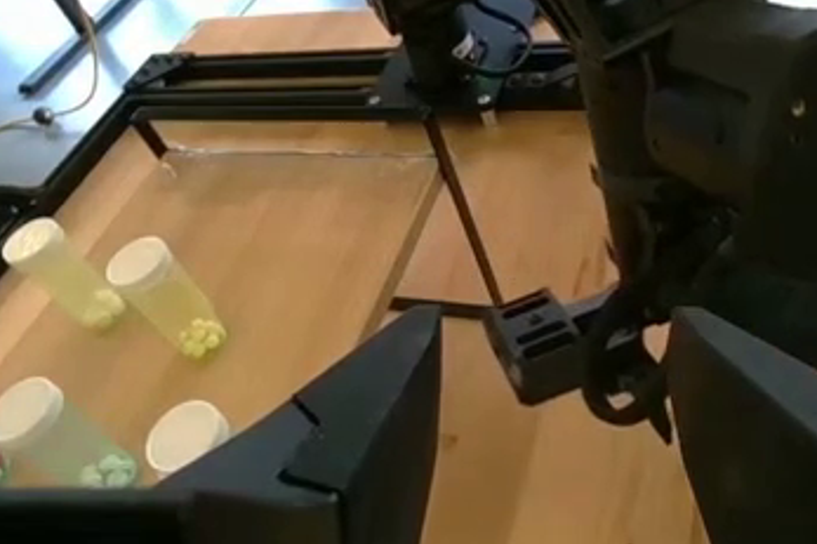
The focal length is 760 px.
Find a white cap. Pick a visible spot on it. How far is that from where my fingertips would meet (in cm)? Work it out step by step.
Where the fingertips would meet: pixel (556, 355), depth ≈ 11.0 cm
White cap: pixel (191, 429), depth ≈ 25.4 cm
Forward = object depth − fingertip depth = 25.4 − 11.0 = 14.4 cm
Right of the fingertips ≈ -10.8 cm
Down from the fingertips ≈ 5.1 cm
Straight-line distance = √(forward² + right² + down²) = √(14.4² + (-10.8)² + 5.1²) = 18.7 cm
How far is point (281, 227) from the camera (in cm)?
40.9
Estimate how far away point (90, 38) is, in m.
3.017
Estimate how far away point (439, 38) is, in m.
0.652
